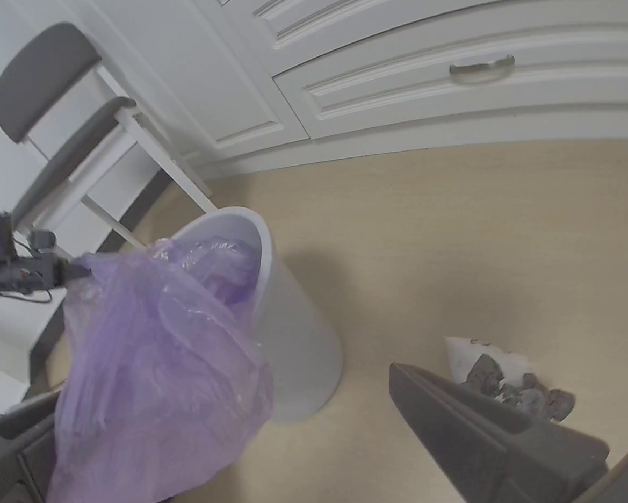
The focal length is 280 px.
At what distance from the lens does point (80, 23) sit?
1.577ft

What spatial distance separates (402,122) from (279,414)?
1.819 feet

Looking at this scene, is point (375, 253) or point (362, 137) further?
point (362, 137)

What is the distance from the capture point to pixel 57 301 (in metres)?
0.928

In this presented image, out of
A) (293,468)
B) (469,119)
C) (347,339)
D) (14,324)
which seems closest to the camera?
(293,468)

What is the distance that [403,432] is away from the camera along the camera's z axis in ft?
1.009

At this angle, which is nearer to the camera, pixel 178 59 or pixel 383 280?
pixel 383 280

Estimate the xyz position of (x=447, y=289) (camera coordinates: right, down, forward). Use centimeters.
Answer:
(19.3, 5.5, 39.5)

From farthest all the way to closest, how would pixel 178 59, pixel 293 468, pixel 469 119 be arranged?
pixel 178 59 → pixel 469 119 → pixel 293 468

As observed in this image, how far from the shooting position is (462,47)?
36.2 cm

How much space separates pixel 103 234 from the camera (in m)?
1.088

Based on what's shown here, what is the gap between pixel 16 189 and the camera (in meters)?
0.728

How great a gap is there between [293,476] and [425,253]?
1.236 feet

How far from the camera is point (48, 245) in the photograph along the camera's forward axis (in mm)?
302

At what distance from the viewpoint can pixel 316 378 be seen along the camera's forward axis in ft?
1.068

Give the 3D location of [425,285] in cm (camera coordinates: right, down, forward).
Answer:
(16.7, 5.1, 41.4)

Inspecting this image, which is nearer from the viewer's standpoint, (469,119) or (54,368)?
(469,119)

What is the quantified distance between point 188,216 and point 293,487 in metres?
0.895

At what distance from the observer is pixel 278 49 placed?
0.472 meters

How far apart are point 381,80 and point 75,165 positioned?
24.35 inches

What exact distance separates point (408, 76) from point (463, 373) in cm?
46.5

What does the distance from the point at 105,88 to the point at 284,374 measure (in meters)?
1.114

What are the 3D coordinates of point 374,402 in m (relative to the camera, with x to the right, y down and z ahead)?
(0.084, 0.196, 0.346)
